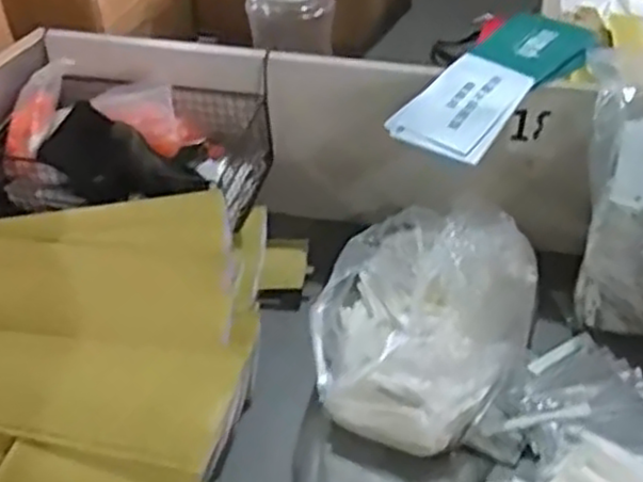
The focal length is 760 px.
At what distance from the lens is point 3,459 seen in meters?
0.622

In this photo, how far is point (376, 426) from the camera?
0.623 meters

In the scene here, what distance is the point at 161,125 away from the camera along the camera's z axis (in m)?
0.809

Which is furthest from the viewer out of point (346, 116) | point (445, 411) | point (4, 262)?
point (346, 116)

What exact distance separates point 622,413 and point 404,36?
967mm

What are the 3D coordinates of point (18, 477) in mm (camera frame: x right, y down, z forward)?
(-245, 191, 607)

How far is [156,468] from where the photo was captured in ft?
1.974

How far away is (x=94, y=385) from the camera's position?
65.3 centimetres

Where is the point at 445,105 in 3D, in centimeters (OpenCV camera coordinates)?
(12.0, -13.2, 73.8)

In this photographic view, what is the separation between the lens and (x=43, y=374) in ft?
2.179

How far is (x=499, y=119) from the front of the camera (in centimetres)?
72.0

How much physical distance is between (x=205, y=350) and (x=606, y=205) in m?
0.396

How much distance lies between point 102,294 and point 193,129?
0.819ft

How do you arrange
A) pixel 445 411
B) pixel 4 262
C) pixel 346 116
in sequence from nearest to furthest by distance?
pixel 445 411 < pixel 4 262 < pixel 346 116

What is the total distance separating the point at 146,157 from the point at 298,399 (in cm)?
28.6

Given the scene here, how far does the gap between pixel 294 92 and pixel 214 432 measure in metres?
0.388

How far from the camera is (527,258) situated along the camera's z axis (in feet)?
2.434

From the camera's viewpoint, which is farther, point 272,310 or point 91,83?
point 91,83

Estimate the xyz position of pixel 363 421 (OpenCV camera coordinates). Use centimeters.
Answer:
(3.5, 15.0, 62.3)

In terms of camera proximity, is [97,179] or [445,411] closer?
[445,411]

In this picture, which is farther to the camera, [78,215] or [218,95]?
[218,95]

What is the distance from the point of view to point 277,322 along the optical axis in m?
0.765

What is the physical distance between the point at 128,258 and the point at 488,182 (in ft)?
1.255
